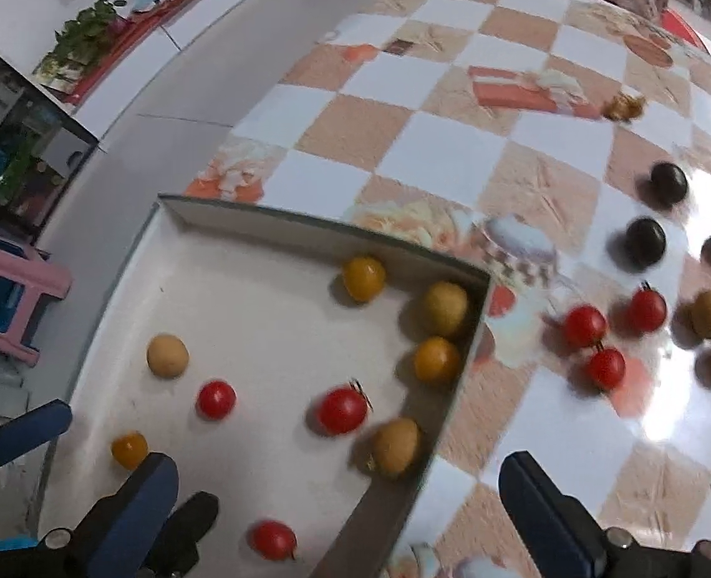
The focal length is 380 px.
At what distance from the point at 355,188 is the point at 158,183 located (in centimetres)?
116.0

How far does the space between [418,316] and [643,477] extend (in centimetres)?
14.9

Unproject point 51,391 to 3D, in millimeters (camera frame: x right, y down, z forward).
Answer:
(-1031, 305, 967)

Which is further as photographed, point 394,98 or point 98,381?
point 394,98

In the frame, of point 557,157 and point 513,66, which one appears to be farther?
point 513,66

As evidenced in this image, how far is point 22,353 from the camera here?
38.64 inches

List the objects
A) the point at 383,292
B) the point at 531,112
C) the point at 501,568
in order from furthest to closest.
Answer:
the point at 531,112 > the point at 383,292 > the point at 501,568

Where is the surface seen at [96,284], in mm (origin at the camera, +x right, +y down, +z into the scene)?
(-844, -44, 1061)

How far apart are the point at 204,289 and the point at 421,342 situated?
0.136 metres

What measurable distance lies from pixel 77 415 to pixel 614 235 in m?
0.353

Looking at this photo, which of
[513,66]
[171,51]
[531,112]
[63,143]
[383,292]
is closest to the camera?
[383,292]

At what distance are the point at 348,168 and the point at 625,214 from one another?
0.582ft

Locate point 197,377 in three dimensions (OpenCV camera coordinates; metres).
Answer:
(-0.092, 0.050, 0.205)

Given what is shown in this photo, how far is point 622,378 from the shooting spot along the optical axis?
14.7cm

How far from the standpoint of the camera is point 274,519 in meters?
0.165

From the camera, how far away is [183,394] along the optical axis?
0.203m

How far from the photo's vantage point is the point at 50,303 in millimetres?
1105

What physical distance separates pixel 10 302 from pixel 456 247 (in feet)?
5.049

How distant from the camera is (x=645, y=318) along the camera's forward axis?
151mm

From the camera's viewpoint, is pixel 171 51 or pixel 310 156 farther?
pixel 171 51

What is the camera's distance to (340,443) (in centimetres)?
17.5

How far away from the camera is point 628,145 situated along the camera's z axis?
0.206m

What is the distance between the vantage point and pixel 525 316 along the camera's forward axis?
0.599 feet
